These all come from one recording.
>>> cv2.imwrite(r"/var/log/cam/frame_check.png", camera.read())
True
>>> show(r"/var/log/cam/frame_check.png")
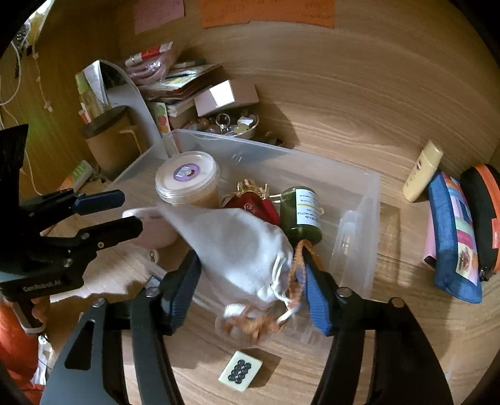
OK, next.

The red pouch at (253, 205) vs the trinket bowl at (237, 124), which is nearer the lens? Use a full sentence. Between the red pouch at (253, 205) and the trinket bowl at (237, 124), the one that comes first in depth is the red pouch.
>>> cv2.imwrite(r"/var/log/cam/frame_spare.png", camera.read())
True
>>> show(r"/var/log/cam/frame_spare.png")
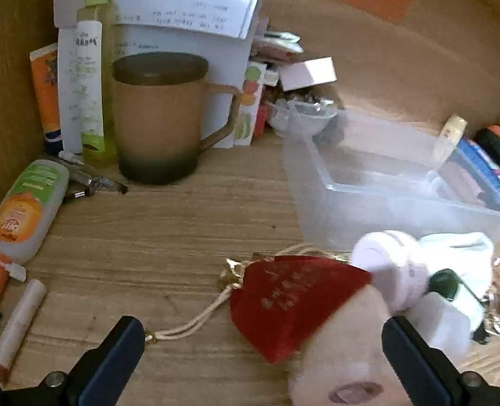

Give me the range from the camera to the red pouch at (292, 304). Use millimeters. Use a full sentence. The estimated depth of the red pouch at (292, 304) from the camera is 136 mm.
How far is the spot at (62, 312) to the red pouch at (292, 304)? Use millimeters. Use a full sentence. The spot at (62, 312) and the red pouch at (292, 304) are 148 mm apart.
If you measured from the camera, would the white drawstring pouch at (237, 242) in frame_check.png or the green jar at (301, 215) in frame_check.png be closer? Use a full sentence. Weighing the white drawstring pouch at (237, 242) in frame_check.png against the green jar at (301, 215) in frame_check.png for camera distance, the nearer is the white drawstring pouch.
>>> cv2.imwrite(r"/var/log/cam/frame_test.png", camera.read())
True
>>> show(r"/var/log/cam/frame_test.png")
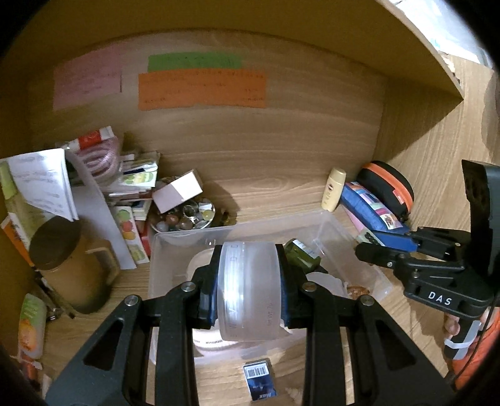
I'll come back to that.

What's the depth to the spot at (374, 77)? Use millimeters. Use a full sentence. The spot at (374, 77) is at a depth of 293 mm.
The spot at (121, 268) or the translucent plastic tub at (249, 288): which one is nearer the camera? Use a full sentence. Of the spot at (121, 268) and the translucent plastic tub at (249, 288), nearest the camera position is the translucent plastic tub at (249, 288).
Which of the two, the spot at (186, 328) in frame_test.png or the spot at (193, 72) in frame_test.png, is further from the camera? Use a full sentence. Of the spot at (186, 328) in frame_test.png and the spot at (193, 72) in frame_test.png, the more remote from the camera is the spot at (193, 72) in frame_test.png.
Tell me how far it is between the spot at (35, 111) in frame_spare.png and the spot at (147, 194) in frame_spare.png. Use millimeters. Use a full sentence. From the spot at (35, 111) in frame_spare.png to the spot at (147, 194) in frame_spare.png it is 157 mm.
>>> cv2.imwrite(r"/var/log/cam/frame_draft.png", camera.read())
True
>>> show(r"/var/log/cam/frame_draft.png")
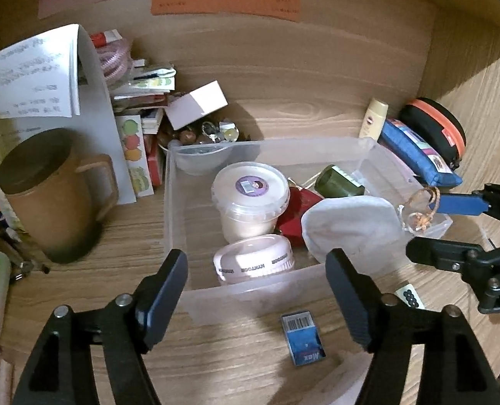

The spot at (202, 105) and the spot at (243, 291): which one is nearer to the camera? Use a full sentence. The nearer to the camera, of the spot at (202, 105) and the spot at (243, 291), is the spot at (243, 291).
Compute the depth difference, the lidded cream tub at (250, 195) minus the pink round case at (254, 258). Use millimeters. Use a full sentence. The lidded cream tub at (250, 195) sits deeper in the scene than the pink round case at (254, 258), by 41 mm.
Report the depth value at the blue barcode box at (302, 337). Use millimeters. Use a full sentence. The blue barcode box at (302, 337) has a depth from the camera of 161 mm.
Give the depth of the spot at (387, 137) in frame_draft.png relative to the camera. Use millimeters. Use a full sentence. The camera is separated from the spot at (387, 137) in frame_draft.png by 363 mm.
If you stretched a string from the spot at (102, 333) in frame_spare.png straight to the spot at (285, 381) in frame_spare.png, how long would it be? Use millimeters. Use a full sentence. The estimated distance from the spot at (285, 381) in frame_spare.png to the spot at (102, 333) in frame_spare.png is 116 mm.
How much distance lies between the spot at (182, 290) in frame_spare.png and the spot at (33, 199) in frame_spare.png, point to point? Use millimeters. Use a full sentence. The straight-line distance between the spot at (182, 290) in frame_spare.png and the spot at (33, 199) in frame_spare.png is 146 mm.
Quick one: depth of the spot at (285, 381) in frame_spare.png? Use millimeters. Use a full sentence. The spot at (285, 381) in frame_spare.png sits 142 mm from the camera.
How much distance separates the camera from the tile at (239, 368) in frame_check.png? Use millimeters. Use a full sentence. The tile at (239, 368) in frame_check.png appears at a camera distance of 111 mm.
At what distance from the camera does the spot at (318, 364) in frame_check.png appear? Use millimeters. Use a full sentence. The spot at (318, 364) in frame_check.png has a depth from the camera of 117 mm.
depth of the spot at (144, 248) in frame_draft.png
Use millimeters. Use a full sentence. The estimated depth of the spot at (144, 248) in frame_draft.png from the camera is 218 mm.
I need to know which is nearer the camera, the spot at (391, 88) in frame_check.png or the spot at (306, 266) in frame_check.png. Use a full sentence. Between the spot at (391, 88) in frame_check.png and the spot at (306, 266) in frame_check.png, the lens is nearest to the spot at (306, 266) in frame_check.png.
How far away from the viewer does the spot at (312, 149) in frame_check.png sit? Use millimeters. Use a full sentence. From the look of it, the spot at (312, 149) in frame_check.png is 294 mm from the camera.
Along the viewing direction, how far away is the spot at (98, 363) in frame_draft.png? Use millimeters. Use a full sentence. Measured from the camera, the spot at (98, 363) in frame_draft.png is 128 mm away.
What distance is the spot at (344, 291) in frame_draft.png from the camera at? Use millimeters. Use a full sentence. The spot at (344, 291) in frame_draft.png sits 86 mm from the camera.
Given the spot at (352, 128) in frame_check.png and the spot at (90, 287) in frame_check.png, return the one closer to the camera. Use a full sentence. Looking at the spot at (352, 128) in frame_check.png and the spot at (90, 287) in frame_check.png, the camera sits closer to the spot at (90, 287) in frame_check.png.
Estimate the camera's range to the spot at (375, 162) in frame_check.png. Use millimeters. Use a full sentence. The camera is separated from the spot at (375, 162) in frame_check.png by 251 mm.
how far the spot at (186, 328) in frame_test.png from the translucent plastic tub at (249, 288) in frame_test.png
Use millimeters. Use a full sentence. Between the spot at (186, 328) in frame_test.png and the translucent plastic tub at (249, 288) in frame_test.png, the distance is 34 mm.
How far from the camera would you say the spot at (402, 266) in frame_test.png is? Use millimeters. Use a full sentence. The spot at (402, 266) in frame_test.png sits 105 mm from the camera.
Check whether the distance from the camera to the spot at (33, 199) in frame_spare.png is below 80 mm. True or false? False
